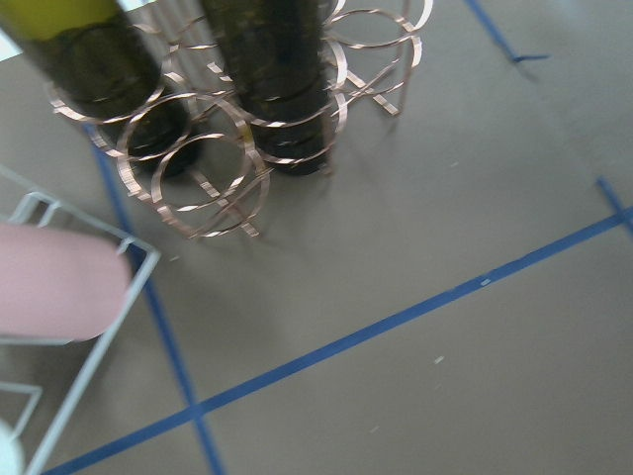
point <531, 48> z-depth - 18 in
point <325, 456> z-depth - 14 in
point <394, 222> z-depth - 16 in
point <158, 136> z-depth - 15 in
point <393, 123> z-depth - 17 in
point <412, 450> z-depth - 14 in
